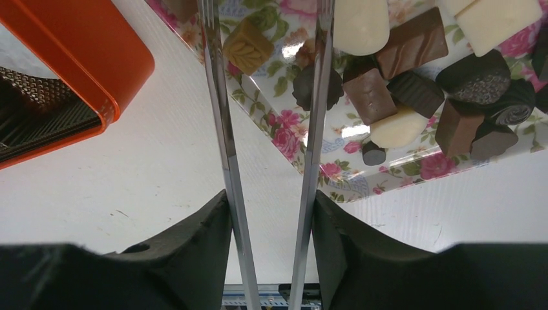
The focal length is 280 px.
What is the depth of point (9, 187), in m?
0.31
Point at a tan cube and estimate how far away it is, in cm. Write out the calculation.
Position in the image: (247, 45)
Opposite edges: (232, 31), (262, 64)
Size in the image = sqrt((262 - 232)^2 + (64 - 31)^2) = 45 px
Actual size ≈ 2.3 cm
Depth = focal length * actual size / size in the image = 280 * 2.3 / 45 = 14.3 cm
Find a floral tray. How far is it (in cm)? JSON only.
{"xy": [278, 123], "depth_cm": 19.9}
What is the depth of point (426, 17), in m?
0.14
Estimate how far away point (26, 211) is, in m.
0.35
